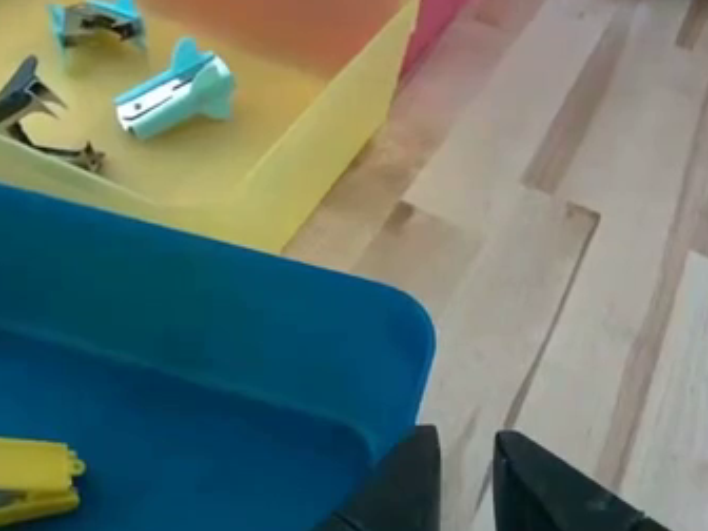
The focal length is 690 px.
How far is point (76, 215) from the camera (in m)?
0.199
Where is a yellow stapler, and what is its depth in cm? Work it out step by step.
Position in the image: (7, 479)
Endpoints: (6, 439), (6, 525)
Apparent span = 525 - 439 = 86 px
True span ≈ 2.6 cm
Depth = focal length × true span / apparent span = 690 × 2.6 / 86 = 20.9 cm
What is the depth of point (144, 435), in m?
0.223
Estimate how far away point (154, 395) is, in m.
0.232
